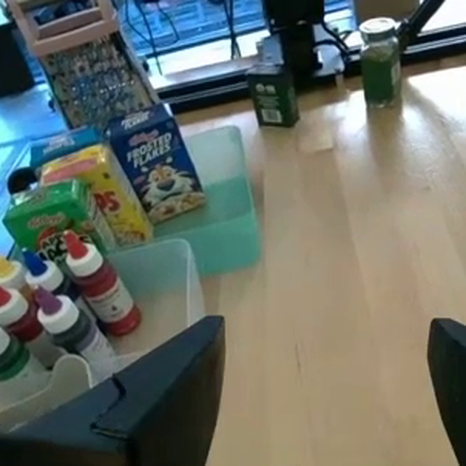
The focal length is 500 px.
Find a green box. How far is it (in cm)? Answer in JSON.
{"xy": [53, 209], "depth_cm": 45.5}
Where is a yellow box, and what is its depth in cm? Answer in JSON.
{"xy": [91, 164], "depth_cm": 48.3}
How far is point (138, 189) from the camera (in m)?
0.565
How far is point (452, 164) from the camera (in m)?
0.569
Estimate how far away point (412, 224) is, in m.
0.514
